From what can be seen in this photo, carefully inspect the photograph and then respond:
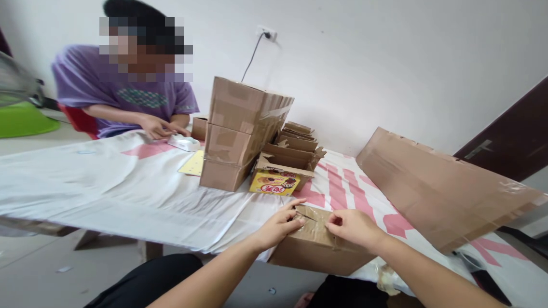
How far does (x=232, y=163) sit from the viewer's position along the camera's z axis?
50.6 centimetres

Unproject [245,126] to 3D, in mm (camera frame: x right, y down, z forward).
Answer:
(-65, -93, 425)

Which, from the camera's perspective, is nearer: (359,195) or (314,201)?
(314,201)

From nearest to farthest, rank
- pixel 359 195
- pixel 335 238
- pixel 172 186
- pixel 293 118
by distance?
pixel 335 238 < pixel 172 186 < pixel 359 195 < pixel 293 118

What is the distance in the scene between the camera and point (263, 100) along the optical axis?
382mm

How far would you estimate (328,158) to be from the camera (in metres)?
1.102

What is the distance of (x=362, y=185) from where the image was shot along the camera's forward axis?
2.606 ft

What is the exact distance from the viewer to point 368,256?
27.0cm

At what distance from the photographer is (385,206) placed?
63.3 centimetres

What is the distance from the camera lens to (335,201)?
0.616 m

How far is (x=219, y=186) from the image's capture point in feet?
1.875

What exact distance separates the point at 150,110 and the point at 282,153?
30.31 inches

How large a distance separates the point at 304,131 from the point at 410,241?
0.971 metres

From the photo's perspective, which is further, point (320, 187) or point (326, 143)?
point (326, 143)

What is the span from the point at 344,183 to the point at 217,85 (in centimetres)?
75.7

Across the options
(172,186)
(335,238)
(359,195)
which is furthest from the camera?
(359,195)

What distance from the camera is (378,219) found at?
542mm

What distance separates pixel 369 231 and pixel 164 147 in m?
0.858

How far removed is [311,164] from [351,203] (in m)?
0.309

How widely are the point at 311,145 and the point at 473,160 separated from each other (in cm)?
186.2

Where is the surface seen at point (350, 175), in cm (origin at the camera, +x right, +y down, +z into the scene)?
(48.9, 18.6, 88.0)

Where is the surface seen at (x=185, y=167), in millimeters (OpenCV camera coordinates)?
(-302, 67, 659)
